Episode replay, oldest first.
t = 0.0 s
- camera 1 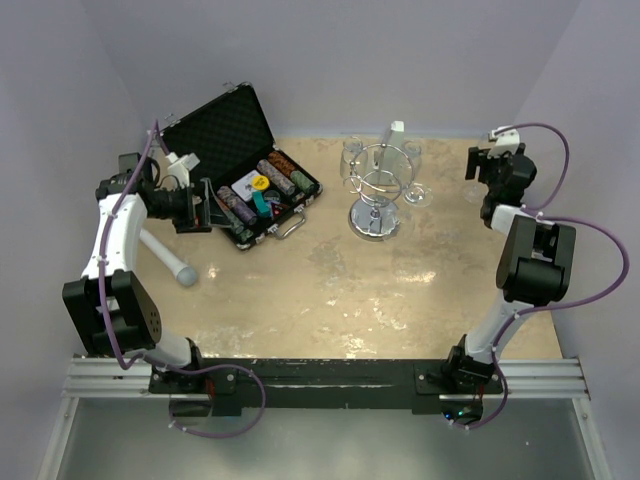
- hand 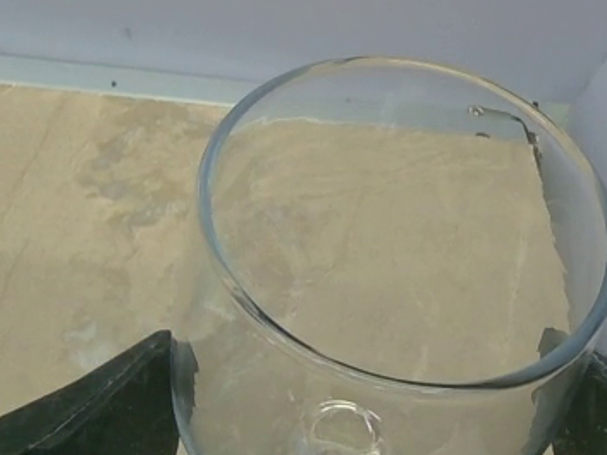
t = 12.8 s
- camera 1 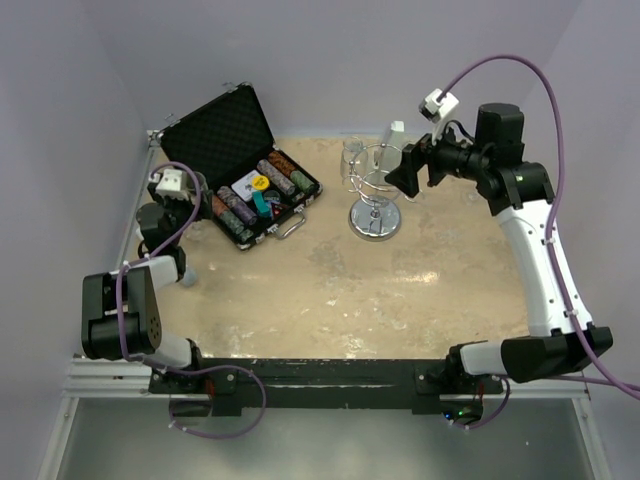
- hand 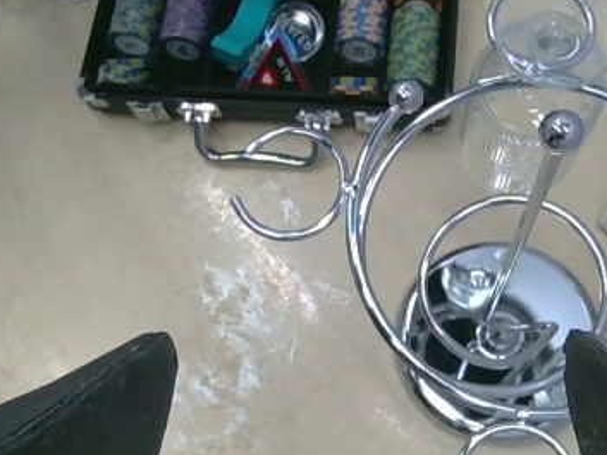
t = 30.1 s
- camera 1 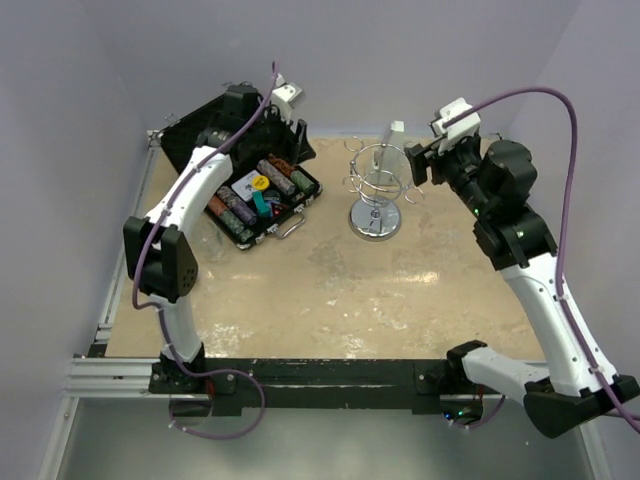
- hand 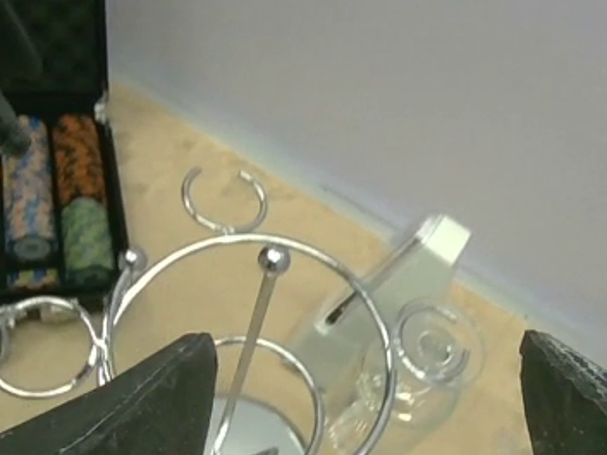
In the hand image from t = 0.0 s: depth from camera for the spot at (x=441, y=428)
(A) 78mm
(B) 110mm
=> B
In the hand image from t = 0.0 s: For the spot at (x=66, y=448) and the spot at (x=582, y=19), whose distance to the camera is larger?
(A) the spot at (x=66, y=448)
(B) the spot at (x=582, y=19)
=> B
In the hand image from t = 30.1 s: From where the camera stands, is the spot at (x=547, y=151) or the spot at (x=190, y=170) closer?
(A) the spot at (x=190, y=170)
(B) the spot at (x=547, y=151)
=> B
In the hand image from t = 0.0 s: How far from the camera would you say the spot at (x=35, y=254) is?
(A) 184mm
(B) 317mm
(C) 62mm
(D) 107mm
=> B
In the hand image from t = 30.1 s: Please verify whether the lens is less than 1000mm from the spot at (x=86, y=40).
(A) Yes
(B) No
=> A
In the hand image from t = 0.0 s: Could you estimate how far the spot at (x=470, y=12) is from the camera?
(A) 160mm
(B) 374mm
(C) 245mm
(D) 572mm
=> B
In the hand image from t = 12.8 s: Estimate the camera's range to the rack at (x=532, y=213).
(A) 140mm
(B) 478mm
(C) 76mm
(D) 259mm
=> D
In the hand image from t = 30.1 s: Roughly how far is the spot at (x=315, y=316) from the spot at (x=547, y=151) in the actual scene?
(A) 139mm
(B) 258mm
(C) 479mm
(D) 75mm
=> B
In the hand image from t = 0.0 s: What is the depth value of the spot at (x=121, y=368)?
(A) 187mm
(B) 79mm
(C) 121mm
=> C
